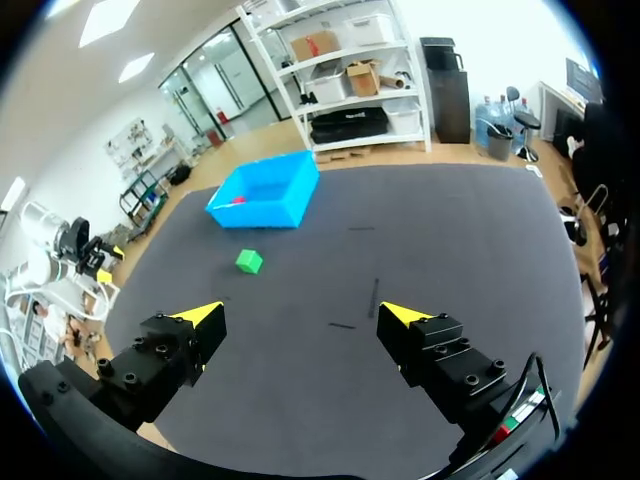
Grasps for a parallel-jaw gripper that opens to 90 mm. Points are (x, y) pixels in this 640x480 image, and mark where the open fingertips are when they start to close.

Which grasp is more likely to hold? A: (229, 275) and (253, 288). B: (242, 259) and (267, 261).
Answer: B

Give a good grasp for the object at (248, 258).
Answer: [[247, 284], [256, 247]]

